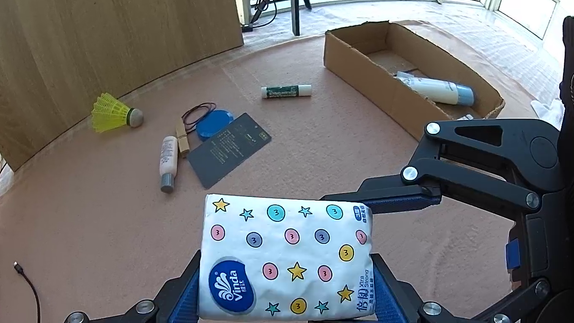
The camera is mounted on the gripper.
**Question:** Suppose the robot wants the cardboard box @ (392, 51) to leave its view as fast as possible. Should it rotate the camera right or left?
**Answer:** left

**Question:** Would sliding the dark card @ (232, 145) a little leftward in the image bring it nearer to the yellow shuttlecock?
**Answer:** yes

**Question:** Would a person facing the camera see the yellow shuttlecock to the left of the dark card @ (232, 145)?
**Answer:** no

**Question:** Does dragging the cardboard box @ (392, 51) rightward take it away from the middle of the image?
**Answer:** yes

